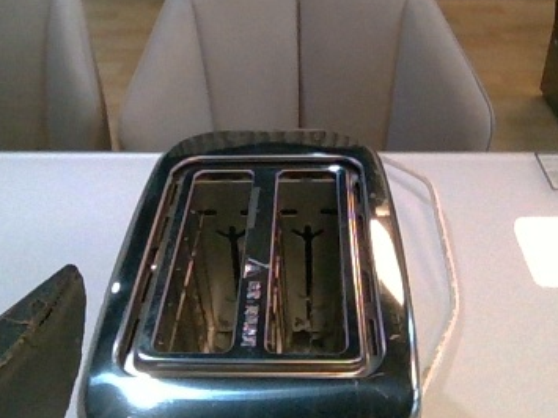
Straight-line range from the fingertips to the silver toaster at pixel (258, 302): 21.5 centimetres.
